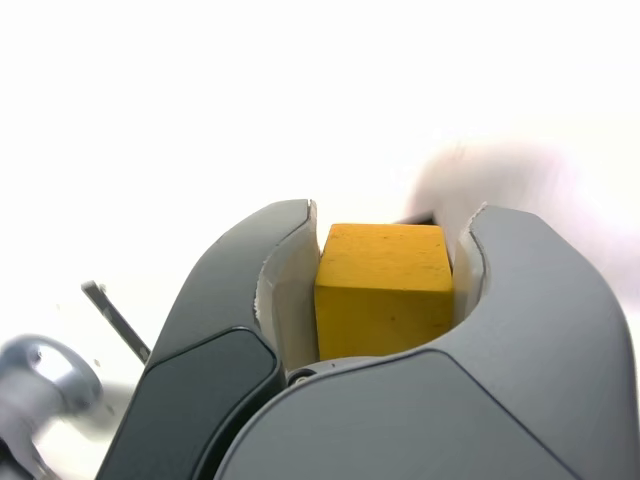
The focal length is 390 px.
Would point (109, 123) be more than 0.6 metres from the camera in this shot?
Nope
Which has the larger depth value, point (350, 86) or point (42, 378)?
Of the two, point (350, 86) and point (42, 378), the farther is point (42, 378).
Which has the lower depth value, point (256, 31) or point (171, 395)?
Depth-wise, of point (256, 31) and point (171, 395), the nearer is point (171, 395).
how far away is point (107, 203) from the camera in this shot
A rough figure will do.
From the look of it, point (107, 203) is 0.28 metres from the camera.
